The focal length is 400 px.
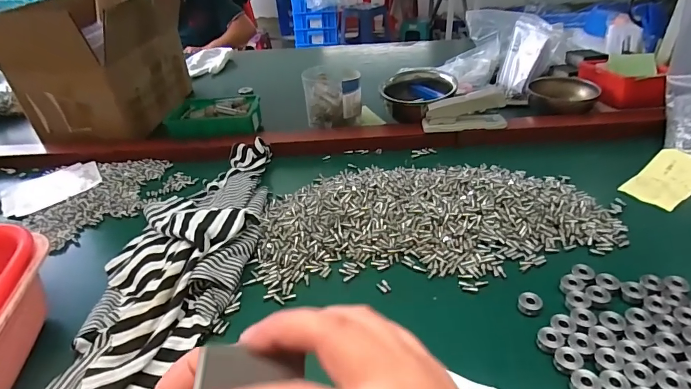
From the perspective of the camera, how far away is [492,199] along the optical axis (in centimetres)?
46.9

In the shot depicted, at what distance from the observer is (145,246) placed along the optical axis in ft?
1.396

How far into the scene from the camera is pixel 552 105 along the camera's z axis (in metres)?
0.652

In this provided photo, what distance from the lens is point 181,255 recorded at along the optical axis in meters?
0.398

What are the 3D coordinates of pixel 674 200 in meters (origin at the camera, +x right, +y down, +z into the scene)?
(0.390, 0.007, 0.475)

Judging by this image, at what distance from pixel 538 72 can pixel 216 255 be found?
63.0 cm

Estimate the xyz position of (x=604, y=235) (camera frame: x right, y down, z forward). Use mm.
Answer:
(278, 44, 430)

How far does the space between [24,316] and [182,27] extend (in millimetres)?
1704

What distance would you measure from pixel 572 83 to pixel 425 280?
490 millimetres

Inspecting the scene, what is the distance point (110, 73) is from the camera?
2.036ft

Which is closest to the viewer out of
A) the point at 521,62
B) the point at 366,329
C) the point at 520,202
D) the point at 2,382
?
the point at 366,329

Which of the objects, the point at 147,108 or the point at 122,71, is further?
the point at 147,108

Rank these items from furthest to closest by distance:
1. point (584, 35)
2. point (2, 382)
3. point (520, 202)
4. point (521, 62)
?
point (584, 35)
point (521, 62)
point (520, 202)
point (2, 382)

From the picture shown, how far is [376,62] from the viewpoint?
3.510ft

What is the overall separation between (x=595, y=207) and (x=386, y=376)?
16.28 inches

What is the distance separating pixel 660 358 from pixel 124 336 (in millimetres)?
434

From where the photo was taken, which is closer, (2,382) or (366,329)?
(366,329)

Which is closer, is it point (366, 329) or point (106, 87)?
point (366, 329)

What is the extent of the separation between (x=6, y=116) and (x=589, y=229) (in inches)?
40.90

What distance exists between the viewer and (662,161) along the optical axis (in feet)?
1.706

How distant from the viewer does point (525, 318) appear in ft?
1.168

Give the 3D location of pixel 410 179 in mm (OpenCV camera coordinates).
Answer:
(84, -19, 518)

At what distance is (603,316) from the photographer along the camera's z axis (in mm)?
339
